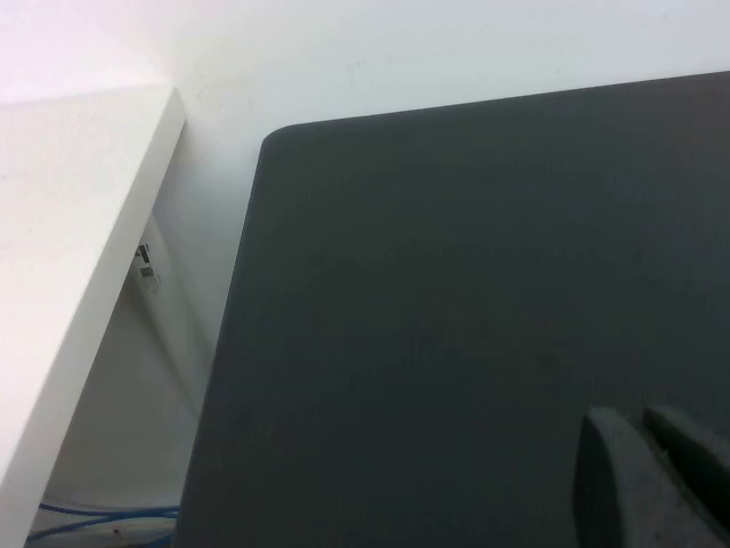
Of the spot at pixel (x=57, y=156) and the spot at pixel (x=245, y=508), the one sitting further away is the spot at pixel (x=57, y=156).
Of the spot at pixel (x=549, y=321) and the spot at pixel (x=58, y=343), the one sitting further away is the spot at pixel (x=549, y=321).
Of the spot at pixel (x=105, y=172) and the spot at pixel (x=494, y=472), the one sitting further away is the spot at pixel (x=105, y=172).
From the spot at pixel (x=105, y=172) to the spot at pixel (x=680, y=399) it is 39.3 cm.
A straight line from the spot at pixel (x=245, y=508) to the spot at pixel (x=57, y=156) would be 31.3 cm long.
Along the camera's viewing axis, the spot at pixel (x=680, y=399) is 37.8 cm out.
